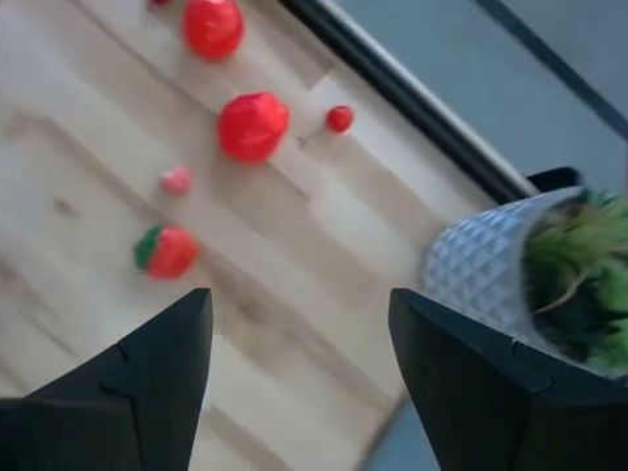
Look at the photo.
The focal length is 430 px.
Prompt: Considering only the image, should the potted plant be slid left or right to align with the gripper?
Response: left

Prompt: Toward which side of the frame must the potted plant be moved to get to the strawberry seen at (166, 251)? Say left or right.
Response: left

